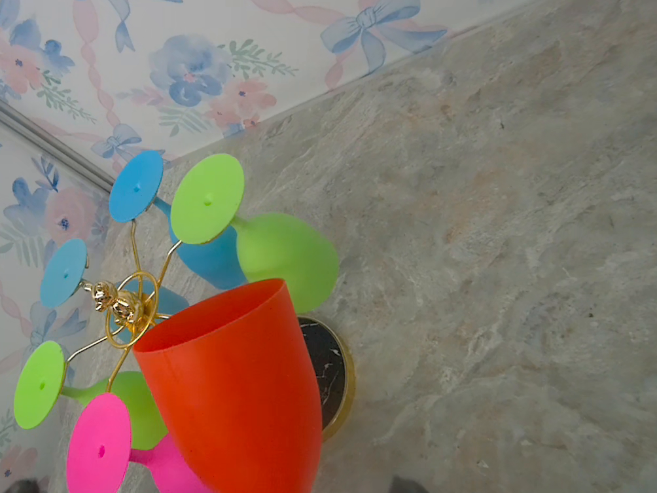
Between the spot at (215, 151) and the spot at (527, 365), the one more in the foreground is the spot at (527, 365).
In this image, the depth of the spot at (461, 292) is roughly 55.0 cm.
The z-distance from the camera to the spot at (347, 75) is 77.2 cm.
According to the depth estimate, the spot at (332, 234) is 65.8 cm from the camera.
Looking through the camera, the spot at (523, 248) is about 54.3 cm away.
